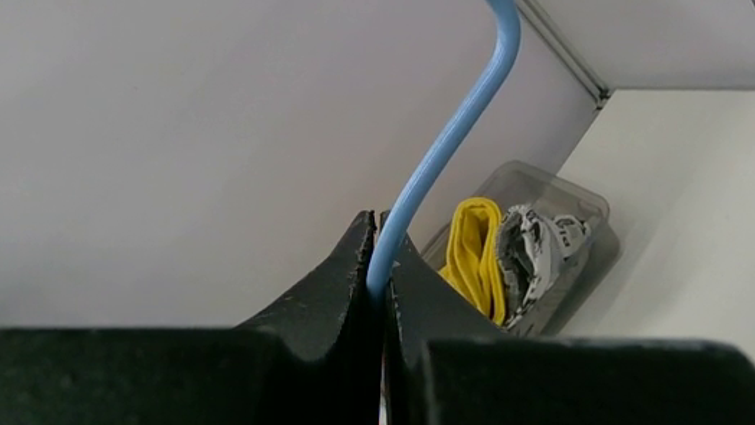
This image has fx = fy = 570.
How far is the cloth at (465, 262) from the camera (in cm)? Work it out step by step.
Actual size ~ 7.4 cm
Edges: (445, 264), (495, 260)
Size in pixels = sqrt((495 - 445)**2 + (264 - 260)**2) = 50 px
Distance from the camera = focal length * actual size / size in pixels = 570 * 7.4 / 50 = 84.4 cm
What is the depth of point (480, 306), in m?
0.775
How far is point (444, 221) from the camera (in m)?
1.057
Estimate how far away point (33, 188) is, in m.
0.794
